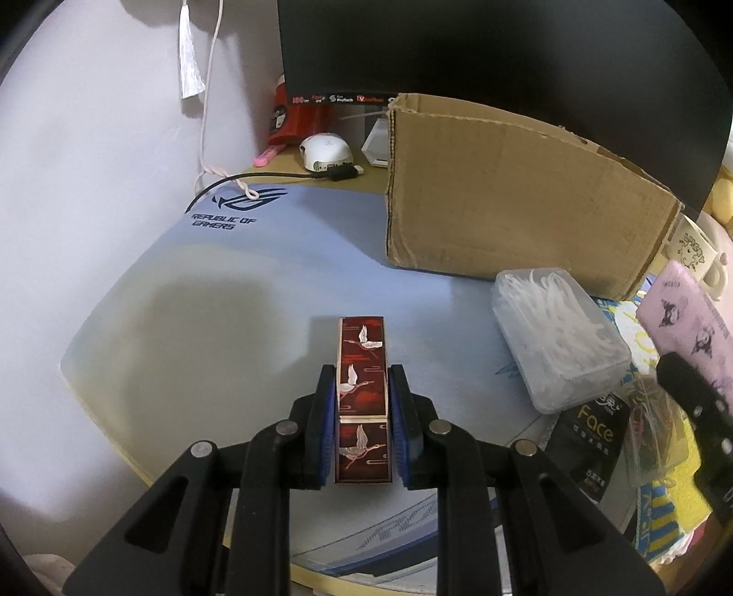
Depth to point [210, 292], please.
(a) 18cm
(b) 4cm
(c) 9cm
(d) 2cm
a
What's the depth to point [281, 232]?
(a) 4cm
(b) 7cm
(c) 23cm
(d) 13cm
c
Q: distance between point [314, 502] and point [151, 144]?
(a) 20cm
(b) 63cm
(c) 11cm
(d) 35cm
d
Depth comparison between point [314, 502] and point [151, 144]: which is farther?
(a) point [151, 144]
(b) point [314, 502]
a
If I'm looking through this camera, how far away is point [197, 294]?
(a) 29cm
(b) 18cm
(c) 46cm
b
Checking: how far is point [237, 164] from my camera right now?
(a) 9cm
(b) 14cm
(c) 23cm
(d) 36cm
d
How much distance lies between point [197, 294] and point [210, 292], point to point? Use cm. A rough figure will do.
1cm.
